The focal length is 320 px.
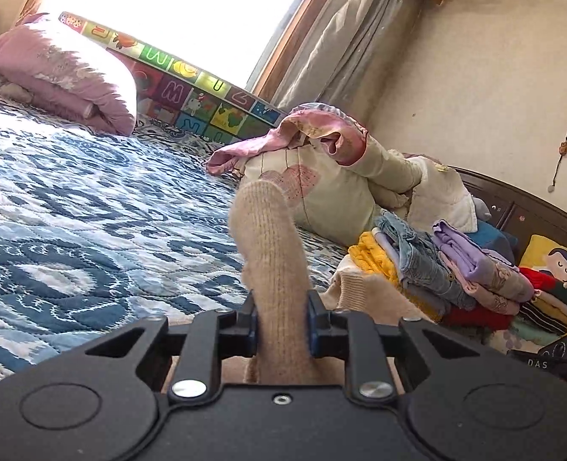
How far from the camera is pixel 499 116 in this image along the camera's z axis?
4.165ft

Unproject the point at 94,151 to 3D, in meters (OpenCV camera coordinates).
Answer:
(-0.467, -0.192, 0.666)

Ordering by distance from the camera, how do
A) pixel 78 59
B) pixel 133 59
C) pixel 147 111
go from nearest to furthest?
pixel 78 59 → pixel 133 59 → pixel 147 111

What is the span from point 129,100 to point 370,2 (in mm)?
1582

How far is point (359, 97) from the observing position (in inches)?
76.49

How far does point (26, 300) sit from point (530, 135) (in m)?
1.746

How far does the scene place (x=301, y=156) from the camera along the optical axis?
3.209ft

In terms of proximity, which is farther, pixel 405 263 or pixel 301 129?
pixel 301 129

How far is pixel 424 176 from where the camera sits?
1076 mm

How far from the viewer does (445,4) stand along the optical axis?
1.646m

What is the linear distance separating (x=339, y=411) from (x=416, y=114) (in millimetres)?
2013

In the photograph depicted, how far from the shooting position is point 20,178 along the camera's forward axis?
336 millimetres

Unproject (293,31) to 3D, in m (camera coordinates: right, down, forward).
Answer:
(0.059, -1.158, 1.584)

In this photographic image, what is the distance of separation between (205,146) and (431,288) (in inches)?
53.22

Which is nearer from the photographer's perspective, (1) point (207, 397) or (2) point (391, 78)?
(1) point (207, 397)

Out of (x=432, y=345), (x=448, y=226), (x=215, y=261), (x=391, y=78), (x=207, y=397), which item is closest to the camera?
(x=207, y=397)

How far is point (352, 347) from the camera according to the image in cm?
7.9

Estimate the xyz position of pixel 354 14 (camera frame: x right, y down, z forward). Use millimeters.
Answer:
(435, -1314, 1565)

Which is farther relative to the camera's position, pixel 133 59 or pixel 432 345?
pixel 133 59

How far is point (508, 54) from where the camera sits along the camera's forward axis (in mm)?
1234

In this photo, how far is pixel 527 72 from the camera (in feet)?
3.725

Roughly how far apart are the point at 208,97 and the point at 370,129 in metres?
1.120

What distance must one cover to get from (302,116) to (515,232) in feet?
3.176
